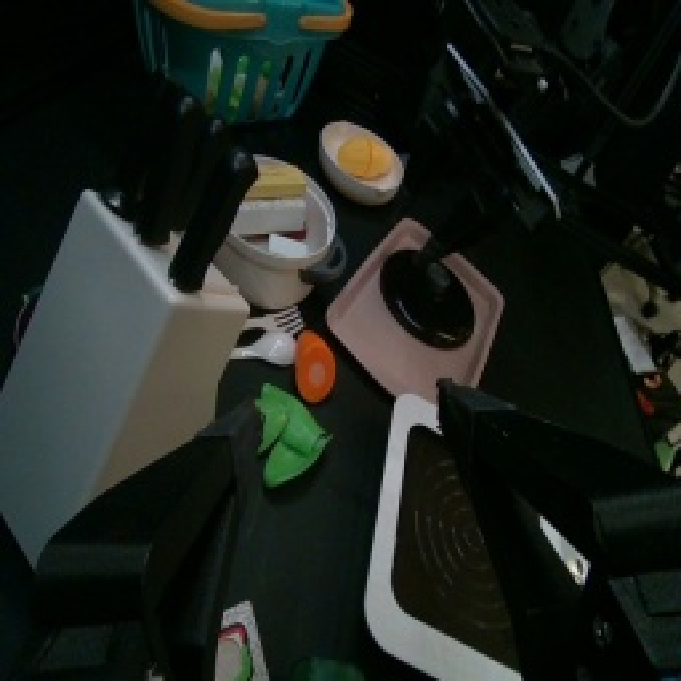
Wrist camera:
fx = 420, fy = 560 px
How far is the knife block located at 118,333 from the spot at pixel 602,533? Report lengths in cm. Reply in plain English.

The distance of the knife block located at 118,333 from the spot at pixel 602,533 is about 18.6 centimeters.

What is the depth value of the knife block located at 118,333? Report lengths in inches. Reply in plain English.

The distance between the lens and the knife block located at 118,333 is 7.2 inches.

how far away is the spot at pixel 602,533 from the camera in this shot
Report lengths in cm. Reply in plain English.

In this image, the depth of the spot at pixel 602,533 is roughly 5.1 centimeters.

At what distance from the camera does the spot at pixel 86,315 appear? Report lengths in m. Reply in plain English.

From the viewpoint of this photo, the spot at pixel 86,315 is 0.189 meters away.

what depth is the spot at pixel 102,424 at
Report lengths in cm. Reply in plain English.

Looking through the camera, the spot at pixel 102,424 is about 18.5 centimeters away.

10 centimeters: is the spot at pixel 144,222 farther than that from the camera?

Yes

